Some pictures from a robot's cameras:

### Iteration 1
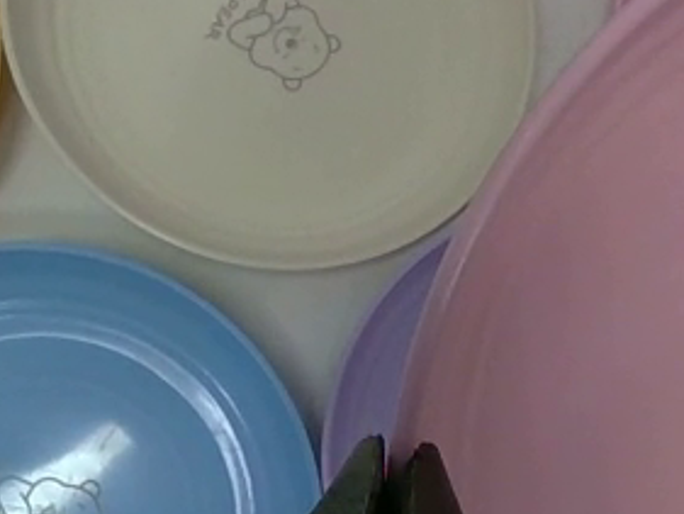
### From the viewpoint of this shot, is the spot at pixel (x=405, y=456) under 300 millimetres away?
yes


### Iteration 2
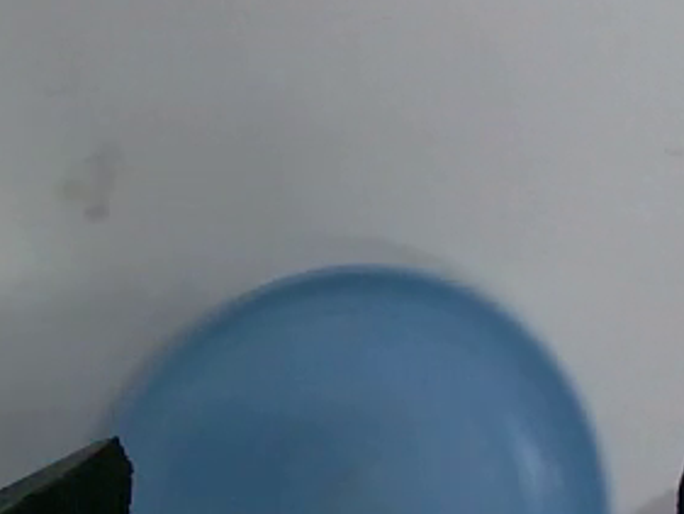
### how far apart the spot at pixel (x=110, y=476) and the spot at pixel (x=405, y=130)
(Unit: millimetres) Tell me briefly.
About 237 millimetres apart.

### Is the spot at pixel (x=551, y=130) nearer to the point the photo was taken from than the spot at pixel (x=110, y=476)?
no


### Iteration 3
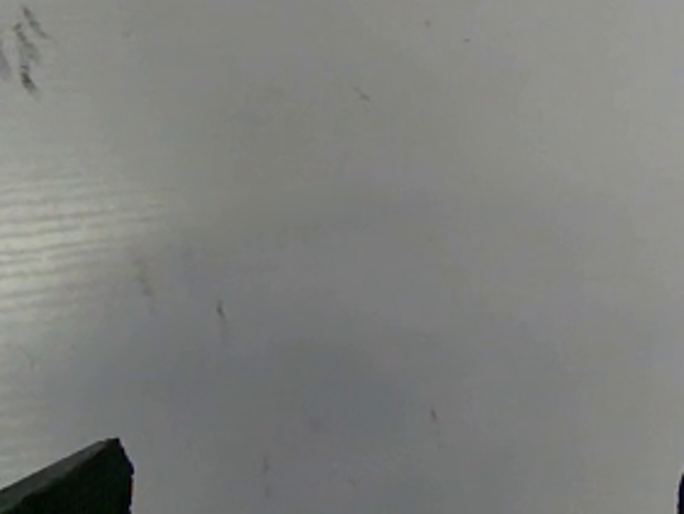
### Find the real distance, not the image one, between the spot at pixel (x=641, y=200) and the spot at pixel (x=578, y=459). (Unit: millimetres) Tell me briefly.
Straight line: 104 millimetres.

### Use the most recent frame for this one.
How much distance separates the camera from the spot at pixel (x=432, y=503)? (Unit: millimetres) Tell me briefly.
It's roughly 345 millimetres from the lens.

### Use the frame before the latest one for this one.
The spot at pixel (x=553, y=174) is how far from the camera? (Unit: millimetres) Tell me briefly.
Its depth is about 383 millimetres.

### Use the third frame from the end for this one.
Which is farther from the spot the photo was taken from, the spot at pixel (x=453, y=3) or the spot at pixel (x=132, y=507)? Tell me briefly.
The more distant is the spot at pixel (x=453, y=3).

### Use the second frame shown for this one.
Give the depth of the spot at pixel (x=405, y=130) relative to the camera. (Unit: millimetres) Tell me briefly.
That's 359 millimetres.

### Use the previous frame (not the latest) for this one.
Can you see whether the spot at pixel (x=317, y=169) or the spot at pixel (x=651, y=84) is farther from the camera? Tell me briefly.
the spot at pixel (x=651, y=84)

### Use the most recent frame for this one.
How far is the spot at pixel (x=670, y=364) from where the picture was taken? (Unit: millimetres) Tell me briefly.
368 millimetres or so.

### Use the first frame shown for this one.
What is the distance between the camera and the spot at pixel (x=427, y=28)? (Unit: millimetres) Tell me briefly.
Roughly 399 millimetres from the viewpoint.

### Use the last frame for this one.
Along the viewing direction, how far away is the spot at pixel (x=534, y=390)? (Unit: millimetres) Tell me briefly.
It's 355 millimetres away.

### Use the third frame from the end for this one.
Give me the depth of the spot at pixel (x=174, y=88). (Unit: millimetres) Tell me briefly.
About 380 millimetres.

